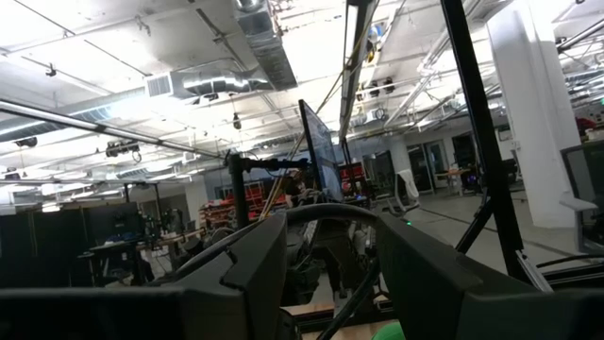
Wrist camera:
[request] how far is it the point at x=116, y=266 to the point at x=416, y=309
Answer in m. No need to be exact. Leave out the unit.
[reply] 4.3
[request] how far is it the point at x=457, y=36 to the point at x=89, y=77
Answer in m. No need to be exact. Leave out the unit.
[reply] 4.0
[request] how far is it the point at x=566, y=128 to the point at x=406, y=110
Answer in m. No need to be exact. Leave out the unit.
[reply] 2.6
[request] Does the point at x=566, y=128 sit beyond the 2 m mark from the camera?
[reply] Yep
[request] Tell me the distance from the camera to the point at x=89, y=77. Answer in m. No need to be exact. Leave out the unit.
[reply] 3.5
